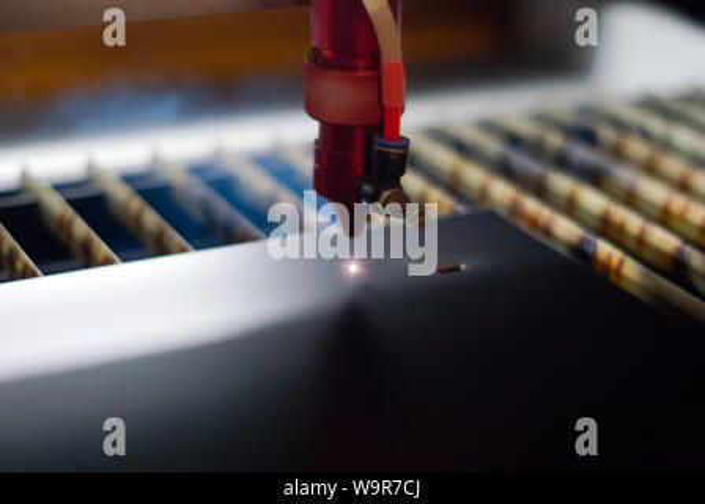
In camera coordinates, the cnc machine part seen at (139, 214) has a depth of 67.0 cm.
